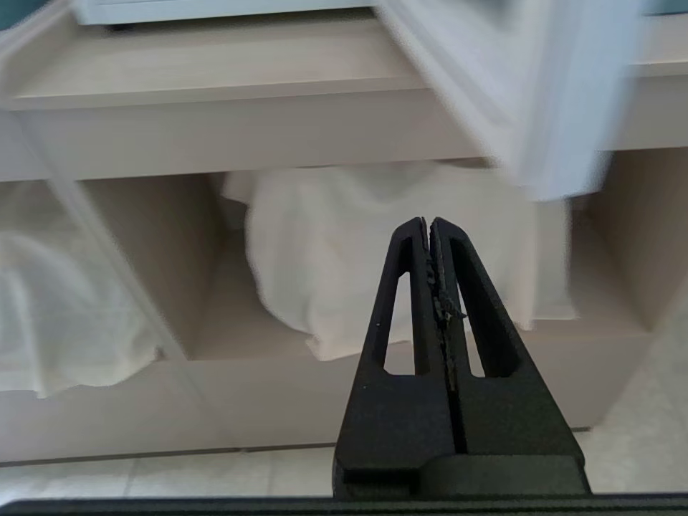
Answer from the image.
Input: Please report the distance between the lens and the point at (232, 113).
Output: About 48.0cm.
Input: Please report the distance between the lens and the point at (77, 63).
Output: About 52.3cm.
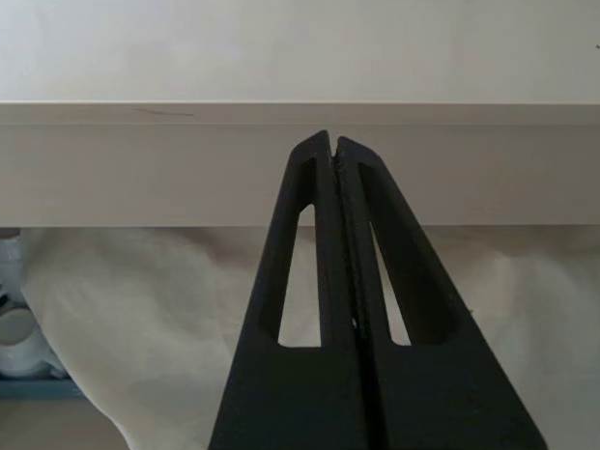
Input: Please report the distance between the lens and the point at (32, 208).
Output: About 38.3cm.
Input: Please report the distance between the lens and the point at (577, 407).
Output: About 70.2cm.
